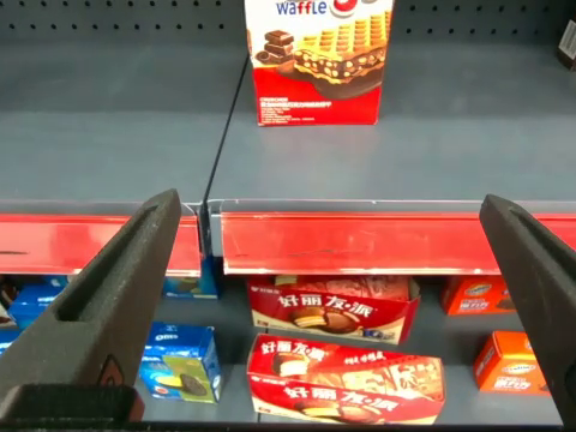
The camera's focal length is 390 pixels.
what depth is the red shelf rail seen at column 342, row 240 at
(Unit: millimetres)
263
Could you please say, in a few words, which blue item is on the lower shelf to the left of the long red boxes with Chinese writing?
A blue Oreo box
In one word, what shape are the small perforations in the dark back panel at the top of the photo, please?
Round
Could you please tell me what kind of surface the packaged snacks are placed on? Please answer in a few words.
Grey store shelves
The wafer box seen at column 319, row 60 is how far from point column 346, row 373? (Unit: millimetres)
375
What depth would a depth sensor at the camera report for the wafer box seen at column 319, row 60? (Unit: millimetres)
297
